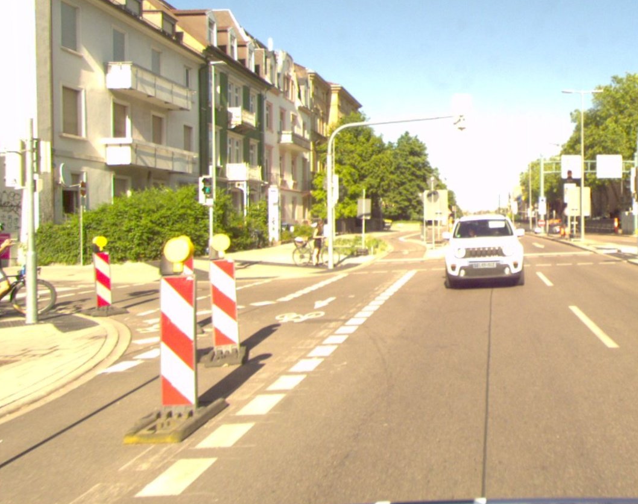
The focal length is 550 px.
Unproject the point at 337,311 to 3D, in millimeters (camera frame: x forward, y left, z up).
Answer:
(11174, -498, -1174)

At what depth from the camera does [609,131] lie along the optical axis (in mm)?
59635

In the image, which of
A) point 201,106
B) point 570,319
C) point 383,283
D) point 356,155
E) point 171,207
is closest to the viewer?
point 570,319

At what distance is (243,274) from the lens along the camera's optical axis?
810 inches

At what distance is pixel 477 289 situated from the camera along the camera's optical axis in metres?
12.7

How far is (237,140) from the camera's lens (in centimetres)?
4143

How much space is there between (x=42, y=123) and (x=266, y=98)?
915 inches

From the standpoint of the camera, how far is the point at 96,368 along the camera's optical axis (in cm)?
807

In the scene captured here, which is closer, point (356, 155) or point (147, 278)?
point (147, 278)

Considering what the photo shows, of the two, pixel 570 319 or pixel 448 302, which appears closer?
pixel 570 319

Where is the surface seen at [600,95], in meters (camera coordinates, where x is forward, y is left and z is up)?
(62.55, -35.59, 20.00)

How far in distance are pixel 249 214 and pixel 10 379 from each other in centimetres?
2894

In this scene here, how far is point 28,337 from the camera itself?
10.6 metres

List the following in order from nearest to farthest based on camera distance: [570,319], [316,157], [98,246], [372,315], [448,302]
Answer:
[570,319] < [372,315] < [448,302] < [98,246] < [316,157]

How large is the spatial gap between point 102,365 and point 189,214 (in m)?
18.0

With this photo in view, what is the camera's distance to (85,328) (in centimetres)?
1123

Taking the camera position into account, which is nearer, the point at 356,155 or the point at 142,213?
the point at 142,213

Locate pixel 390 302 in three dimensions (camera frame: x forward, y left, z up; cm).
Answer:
(1167, -159, -107)

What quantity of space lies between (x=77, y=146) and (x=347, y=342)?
21.9 meters

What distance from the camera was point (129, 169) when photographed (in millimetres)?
30101

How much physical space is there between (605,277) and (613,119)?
191 ft

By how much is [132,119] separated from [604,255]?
23312 mm

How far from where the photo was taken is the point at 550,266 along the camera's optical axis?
17.2 metres
